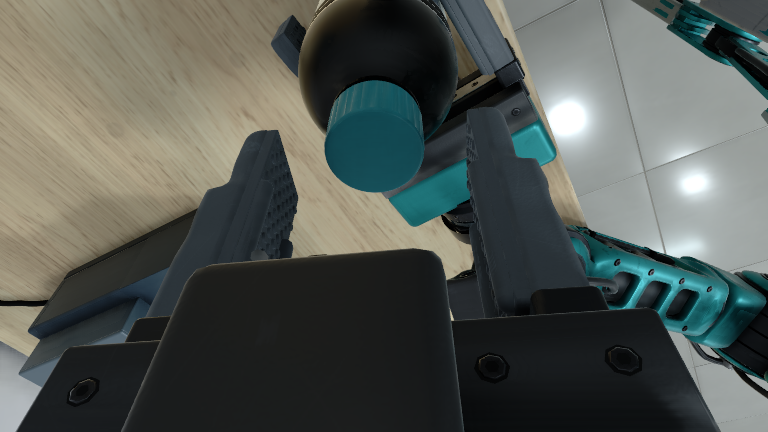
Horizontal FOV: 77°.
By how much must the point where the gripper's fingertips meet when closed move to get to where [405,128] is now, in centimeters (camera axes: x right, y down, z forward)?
(0.9, -0.8, -0.7)

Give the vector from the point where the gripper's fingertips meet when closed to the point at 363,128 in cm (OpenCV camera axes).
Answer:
(-0.4, -0.8, -0.7)

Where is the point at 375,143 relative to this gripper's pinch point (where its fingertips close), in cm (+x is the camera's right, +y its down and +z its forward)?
(0.0, -0.4, -0.3)

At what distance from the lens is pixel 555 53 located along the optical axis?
1.249 meters

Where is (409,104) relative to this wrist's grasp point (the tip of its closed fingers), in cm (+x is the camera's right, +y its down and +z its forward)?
(1.1, -1.7, 0.2)

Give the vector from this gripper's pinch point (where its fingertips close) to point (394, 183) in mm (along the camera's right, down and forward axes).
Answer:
(6, 8, 7)

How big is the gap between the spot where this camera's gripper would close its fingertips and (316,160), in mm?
248

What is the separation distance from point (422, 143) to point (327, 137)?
30mm

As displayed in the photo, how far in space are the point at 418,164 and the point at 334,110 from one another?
0.108 feet

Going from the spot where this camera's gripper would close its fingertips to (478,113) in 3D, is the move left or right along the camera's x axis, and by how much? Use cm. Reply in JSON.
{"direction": "right", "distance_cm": 3.0}

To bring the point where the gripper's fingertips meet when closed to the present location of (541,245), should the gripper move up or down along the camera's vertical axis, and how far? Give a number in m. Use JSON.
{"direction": "down", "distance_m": 0.025}

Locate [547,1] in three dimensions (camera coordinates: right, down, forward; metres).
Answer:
(0.396, -0.520, 1.167)

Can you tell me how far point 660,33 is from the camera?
3.979 feet

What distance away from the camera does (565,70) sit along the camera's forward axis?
1.278 m

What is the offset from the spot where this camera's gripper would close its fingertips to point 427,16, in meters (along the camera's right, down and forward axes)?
(0.019, -0.055, 0.024)

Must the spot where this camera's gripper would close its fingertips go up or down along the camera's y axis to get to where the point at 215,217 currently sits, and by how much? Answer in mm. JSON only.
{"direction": "down", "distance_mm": 20}

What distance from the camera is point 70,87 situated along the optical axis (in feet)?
1.177

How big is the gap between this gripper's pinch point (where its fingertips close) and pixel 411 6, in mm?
63

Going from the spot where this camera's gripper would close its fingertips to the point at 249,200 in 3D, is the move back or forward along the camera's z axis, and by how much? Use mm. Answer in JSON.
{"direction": "back", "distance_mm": 34}

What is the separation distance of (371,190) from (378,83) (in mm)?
36
